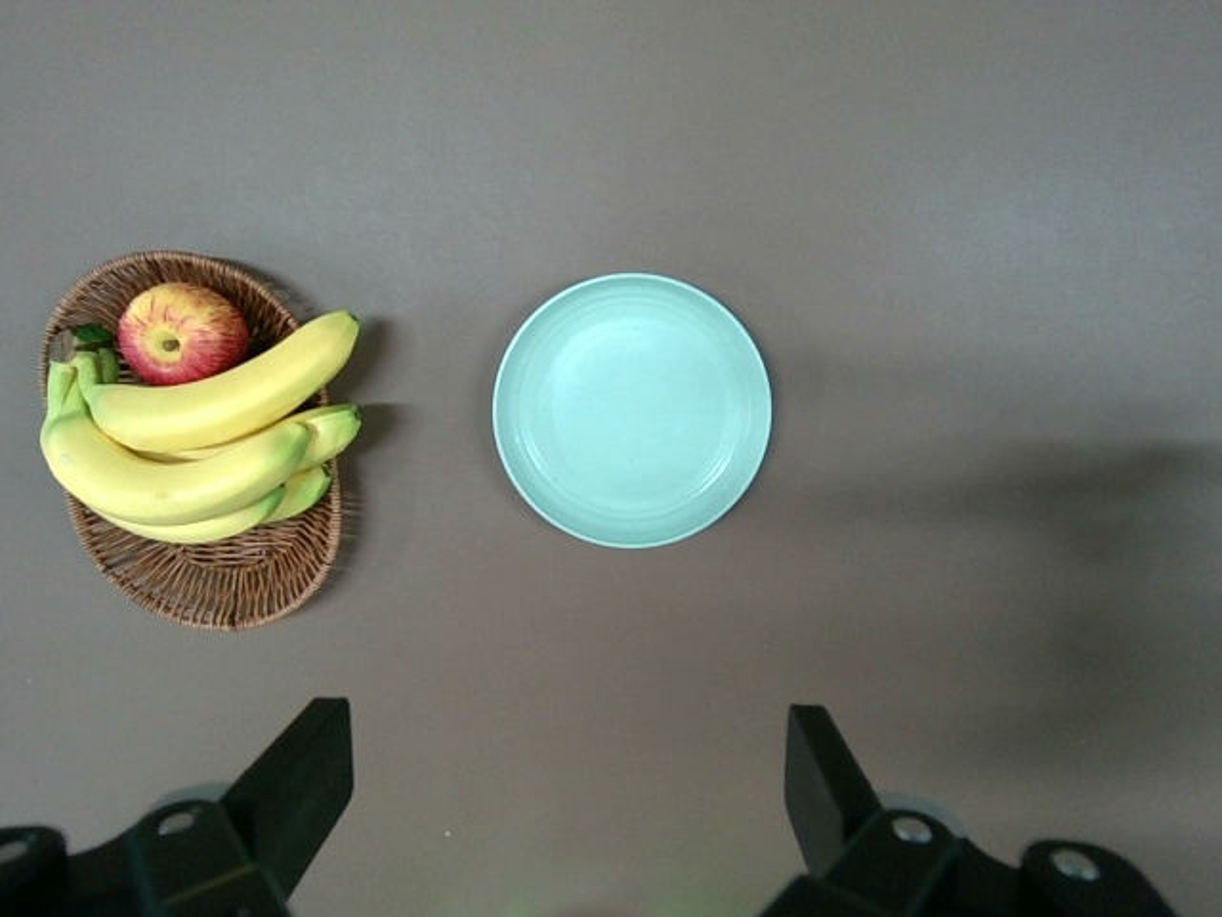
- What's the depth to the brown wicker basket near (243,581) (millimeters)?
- 579 millimeters from the camera.
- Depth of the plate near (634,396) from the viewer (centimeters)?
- Maybe 54.9 centimeters.
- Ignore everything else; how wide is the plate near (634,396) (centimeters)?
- 19.9 centimeters or so.
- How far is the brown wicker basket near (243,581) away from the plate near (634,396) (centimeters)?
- Looks like 34.0 centimeters.
